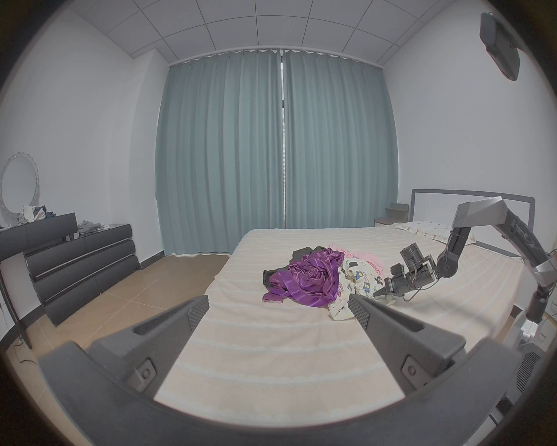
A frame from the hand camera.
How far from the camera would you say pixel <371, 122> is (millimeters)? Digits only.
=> 1564
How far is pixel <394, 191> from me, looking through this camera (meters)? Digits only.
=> 1.763
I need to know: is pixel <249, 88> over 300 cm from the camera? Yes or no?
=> no
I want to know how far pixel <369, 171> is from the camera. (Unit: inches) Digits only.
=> 66.8
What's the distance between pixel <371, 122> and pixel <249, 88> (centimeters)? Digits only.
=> 162.3
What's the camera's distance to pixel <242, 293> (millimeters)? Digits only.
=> 494
